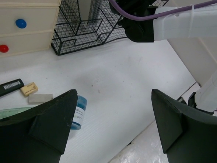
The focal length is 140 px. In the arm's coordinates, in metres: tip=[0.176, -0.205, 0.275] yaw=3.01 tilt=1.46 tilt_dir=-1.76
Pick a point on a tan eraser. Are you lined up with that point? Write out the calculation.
Tan eraser: at (29, 88)
Spot straight below the gripper: (63, 134)
Error right in the image ≈ -0.101 m
Error up in the image ≈ 0.095 m
Image right, in the arm's axes = (cos(yaw), sin(yaw)) = (cos(3.01), sin(3.01)) = (-0.991, 0.131)
Image up, in the arm's axes = (-sin(yaw), cos(yaw)) = (-0.131, -0.991)
Move = error right · image right + error up · image up = -0.101 · (-0.991, 0.131) + 0.095 · (-0.131, -0.991) = (0.088, -0.107) m
Target = tip + move = (0.176, -0.205) + (0.088, -0.107) = (0.264, -0.312) m
Distance to move = √(0.088² + (-0.107)²) = 0.139 m
Lined up (within 0.02 m)? 0.139 ≥ 0.02, so no
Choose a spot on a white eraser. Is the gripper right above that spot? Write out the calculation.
White eraser: at (40, 98)
Spot straight below the gripper: (63, 134)
Error right in the image ≈ -0.072 m
Error up in the image ≈ 0.078 m
Image right, in the arm's axes = (cos(yaw), sin(yaw)) = (cos(3.01), sin(3.01)) = (-0.991, 0.131)
Image up, in the arm's axes = (-sin(yaw), cos(yaw)) = (-0.131, -0.991)
Move = error right · image right + error up · image up = -0.072 · (-0.991, 0.131) + 0.078 · (-0.131, -0.991) = (0.061, -0.087) m
Target = tip + move = (0.176, -0.205) + (0.061, -0.087) = (0.237, -0.292) m
Distance to move = √(0.061² + (-0.087)²) = 0.106 m
Lined up (within 0.02 m)? 0.106 ≥ 0.02, so no
